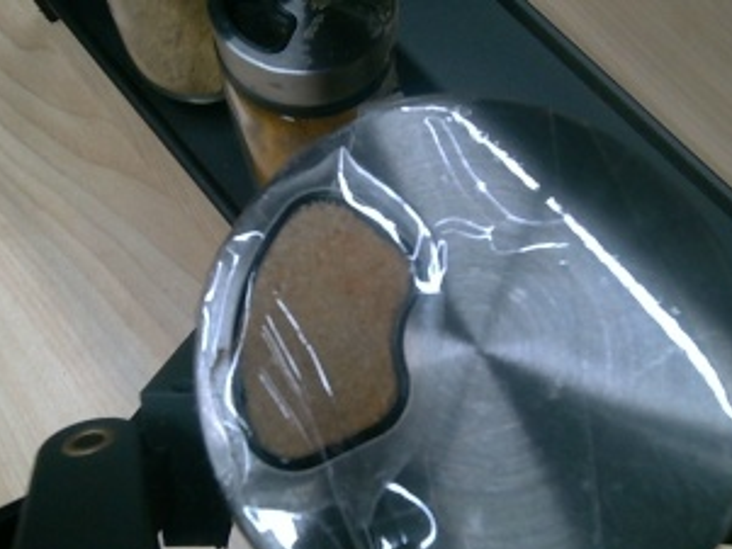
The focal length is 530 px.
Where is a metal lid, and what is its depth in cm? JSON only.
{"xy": [302, 47], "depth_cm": 15.3}
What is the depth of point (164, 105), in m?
0.285
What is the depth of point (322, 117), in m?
0.170
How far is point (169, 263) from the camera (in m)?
0.266
